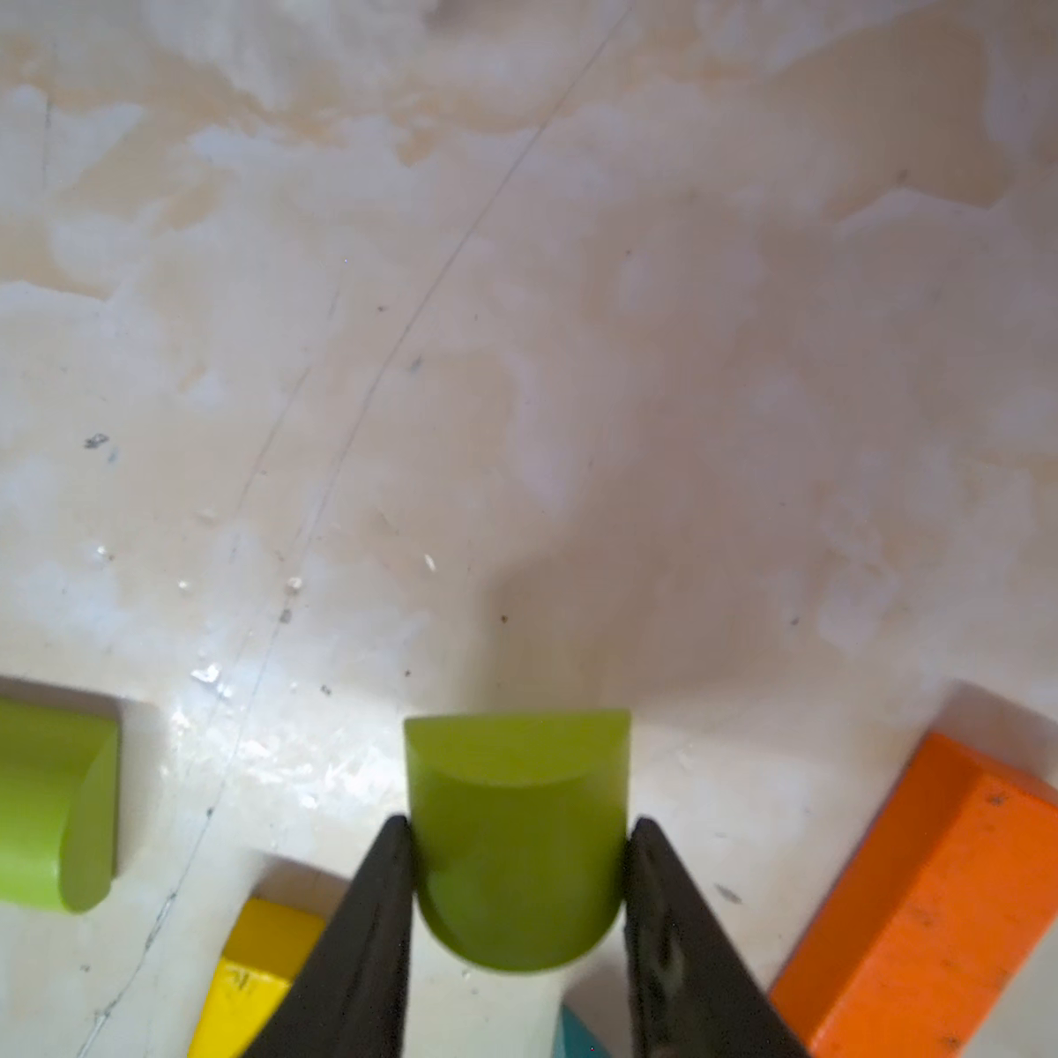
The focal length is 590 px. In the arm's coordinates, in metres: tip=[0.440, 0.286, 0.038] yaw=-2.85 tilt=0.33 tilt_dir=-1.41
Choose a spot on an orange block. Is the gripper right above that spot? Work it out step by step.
Orange block: pixel (933, 899)
Where the gripper would land: (498, 863)
Offset right in the picture ~ 0.083 m
Offset up in the picture ~ -0.018 m
Picture right, in the arm's axes = (cos(yaw), sin(yaw)) = (cos(-2.85), sin(-2.85)) = (-0.958, -0.287)
Picture up, in the arm's axes = (-sin(yaw), cos(yaw)) = (0.287, -0.958)
Move = offset right * picture right + offset up * picture up = 0.083 * (-0.958, -0.287) + (-0.018) * (0.287, -0.958) = (-0.085, -0.007) m
New position = tip + move = (0.440, 0.286) + (-0.085, -0.007) = (0.355, 0.279) m
Distance to move = sqrt((-0.085)**2 + (-0.007)**2) = 0.085 m
Lined up (within 0.02 m)? 0.085 >= 0.02, so no
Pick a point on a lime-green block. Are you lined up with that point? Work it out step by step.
Lime-green block: pixel (517, 771)
Where the gripper would land: (498, 863)
Offset right in the picture ~ 0.002 m
Offset up in the picture ~ 0.017 m
Picture right, in the arm's axes = (cos(yaw), sin(yaw)) = (cos(-2.85), sin(-2.85)) = (-0.958, -0.287)
Picture up, in the arm's axes = (-sin(yaw), cos(yaw)) = (0.287, -0.958)
Move = offset right * picture right + offset up * picture up = 0.002 * (-0.958, -0.287) + 0.017 * (0.287, -0.958) = (0.003, -0.017) m
New position = tip + move = (0.440, 0.286) + (0.003, -0.017) = (0.443, 0.269) m
Distance to move = sqrt(0.003**2 + (-0.017)**2) = 0.017 m
Lined up (within 0.02 m)? 0.017 < 0.02, so yes
